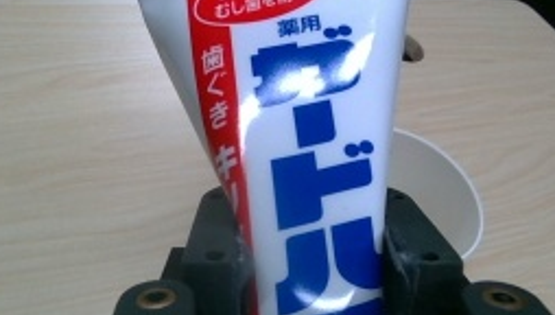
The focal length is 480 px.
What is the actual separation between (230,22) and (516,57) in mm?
518

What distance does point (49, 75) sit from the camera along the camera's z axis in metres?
0.331

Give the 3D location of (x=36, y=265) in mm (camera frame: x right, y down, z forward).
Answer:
(-128, 57, 242)

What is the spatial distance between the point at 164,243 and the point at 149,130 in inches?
3.50

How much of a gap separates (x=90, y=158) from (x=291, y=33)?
24.5 cm

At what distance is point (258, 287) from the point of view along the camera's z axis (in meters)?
0.082

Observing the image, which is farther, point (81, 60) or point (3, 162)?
point (81, 60)

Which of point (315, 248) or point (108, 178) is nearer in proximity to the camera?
point (315, 248)

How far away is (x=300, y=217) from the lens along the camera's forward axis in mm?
83

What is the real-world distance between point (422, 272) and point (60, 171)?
260 mm

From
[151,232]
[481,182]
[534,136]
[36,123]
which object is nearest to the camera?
[151,232]

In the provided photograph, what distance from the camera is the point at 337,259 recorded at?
0.273 ft

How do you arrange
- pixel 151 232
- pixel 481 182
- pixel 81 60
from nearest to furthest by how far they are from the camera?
pixel 151 232 → pixel 81 60 → pixel 481 182

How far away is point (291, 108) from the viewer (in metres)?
0.083

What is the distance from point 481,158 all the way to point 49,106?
333 mm

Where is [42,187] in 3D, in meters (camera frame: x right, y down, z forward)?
(-0.139, 0.018, 0.273)

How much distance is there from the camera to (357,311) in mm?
83

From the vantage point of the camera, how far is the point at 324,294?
0.082 meters

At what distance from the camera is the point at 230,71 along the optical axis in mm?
82

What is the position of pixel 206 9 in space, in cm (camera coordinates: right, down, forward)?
(-1.2, -2.5, 8.2)

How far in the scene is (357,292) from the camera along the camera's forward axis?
8.3 cm

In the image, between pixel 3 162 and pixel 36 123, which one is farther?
pixel 36 123

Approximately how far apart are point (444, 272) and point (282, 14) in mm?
50
